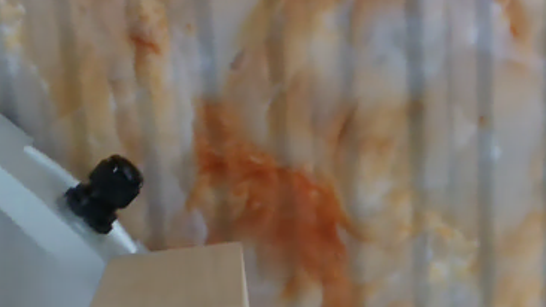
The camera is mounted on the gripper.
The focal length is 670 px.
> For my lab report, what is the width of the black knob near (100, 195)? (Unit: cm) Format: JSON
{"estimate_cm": 2}
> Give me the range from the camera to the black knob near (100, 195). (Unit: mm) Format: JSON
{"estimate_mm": 329}
